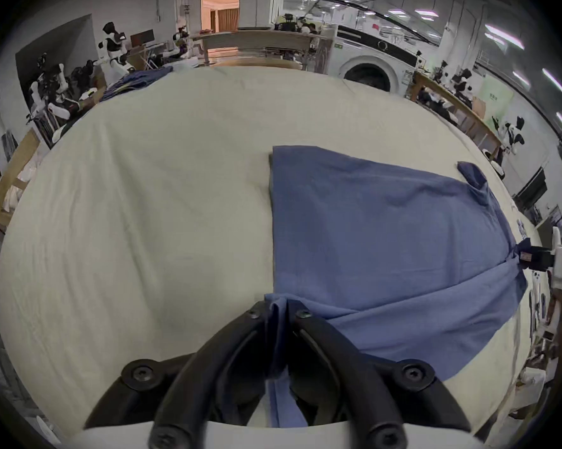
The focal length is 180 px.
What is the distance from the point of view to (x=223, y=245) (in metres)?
0.150

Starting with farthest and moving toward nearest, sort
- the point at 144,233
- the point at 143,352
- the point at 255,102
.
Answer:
1. the point at 255,102
2. the point at 144,233
3. the point at 143,352

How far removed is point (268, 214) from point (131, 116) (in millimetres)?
412

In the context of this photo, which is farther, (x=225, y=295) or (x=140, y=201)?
(x=140, y=201)

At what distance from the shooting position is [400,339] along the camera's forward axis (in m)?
0.129

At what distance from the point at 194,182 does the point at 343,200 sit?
166mm

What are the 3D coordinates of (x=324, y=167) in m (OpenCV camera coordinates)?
(0.051, -0.066, 0.199)

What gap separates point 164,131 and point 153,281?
24.2 cm

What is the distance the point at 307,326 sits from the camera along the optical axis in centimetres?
9.1

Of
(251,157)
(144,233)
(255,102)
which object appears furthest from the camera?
(255,102)

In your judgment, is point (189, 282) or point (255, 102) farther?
point (255, 102)

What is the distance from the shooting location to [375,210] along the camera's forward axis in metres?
0.190

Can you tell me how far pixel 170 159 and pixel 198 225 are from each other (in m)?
0.117

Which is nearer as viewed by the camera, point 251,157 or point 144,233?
point 144,233

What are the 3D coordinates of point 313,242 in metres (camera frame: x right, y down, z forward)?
(0.031, 0.017, 0.168)

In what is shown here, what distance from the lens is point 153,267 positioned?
0.427 ft

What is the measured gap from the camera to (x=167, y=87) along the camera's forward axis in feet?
1.189

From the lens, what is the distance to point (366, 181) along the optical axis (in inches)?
8.07

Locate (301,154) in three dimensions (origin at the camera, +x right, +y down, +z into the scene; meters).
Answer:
(0.025, -0.082, 0.199)

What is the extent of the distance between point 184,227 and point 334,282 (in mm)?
147

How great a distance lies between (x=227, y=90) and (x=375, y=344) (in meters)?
0.520

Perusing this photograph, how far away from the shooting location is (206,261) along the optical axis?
0.463 ft

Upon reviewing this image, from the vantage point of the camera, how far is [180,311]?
11.8 centimetres
